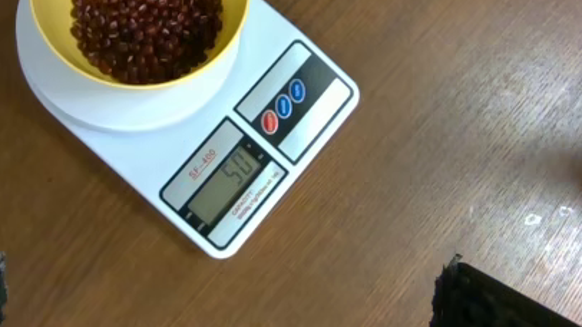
In reach or out of reach: with a 0.4 metres straight-line reach from the fingertips, is the display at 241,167 within reach?
=> Yes.
the move from the display at 241,167 to the white scale at 212,141 in camera left/right, up/down, forward/back?
=> Left by 0.019 metres, up by 0.017 metres, back by 0.001 metres.
